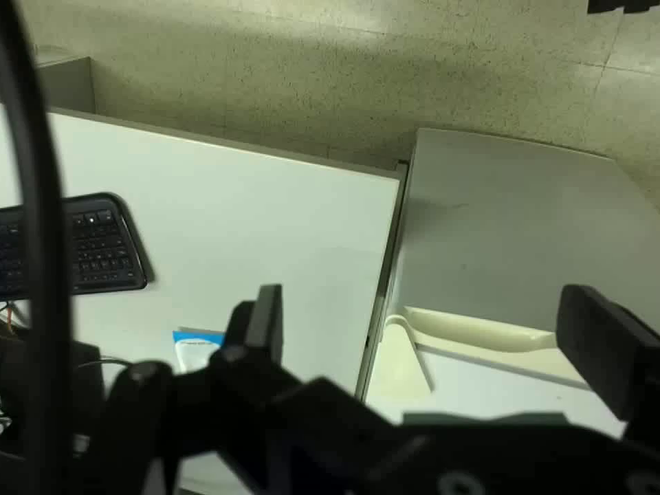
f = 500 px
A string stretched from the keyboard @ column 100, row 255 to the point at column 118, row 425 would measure 787 mm.
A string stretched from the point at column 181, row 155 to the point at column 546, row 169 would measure 807 mm.
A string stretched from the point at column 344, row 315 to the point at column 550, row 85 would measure 861 mm.
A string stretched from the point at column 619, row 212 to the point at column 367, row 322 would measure 542 mm.
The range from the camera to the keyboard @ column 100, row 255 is 806 mm.
